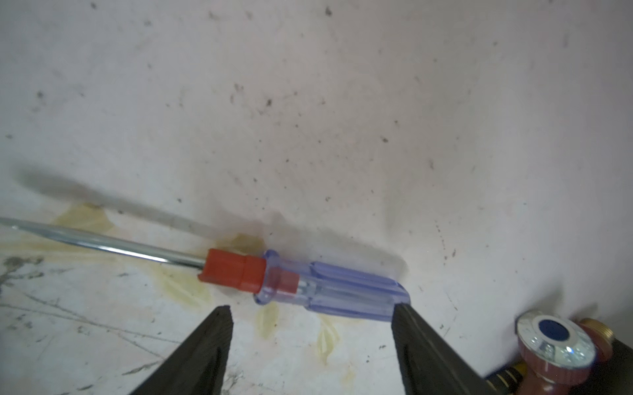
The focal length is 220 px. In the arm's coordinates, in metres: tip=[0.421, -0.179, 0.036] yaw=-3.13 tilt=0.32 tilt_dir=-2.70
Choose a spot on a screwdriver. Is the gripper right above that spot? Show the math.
Screwdriver: pixel (328, 287)
Going straight down, the gripper lands at: (310, 311)
Error right in the picture ≈ 0.007 m
Error up in the picture ≈ 0.012 m
Picture right, in the arm's axes = (cos(yaw), sin(yaw)) = (cos(-3.13), sin(-3.13)) = (-1.000, -0.012)
Picture up, in the arm's axes = (-sin(yaw), cos(yaw)) = (0.012, -1.000)
Move = error right × picture right + error up × picture up = 0.007 × (-1.000, -0.012) + 0.012 × (0.012, -1.000) = (-0.007, -0.012) m
Goal = tip + move = (0.421, -0.179) + (-0.007, -0.012) = (0.414, -0.191) m
Length of the move = √((-0.007)² + (-0.012)²) = 0.014 m
Lined up (within 0.02 m)? 0.014 < 0.02, so yes
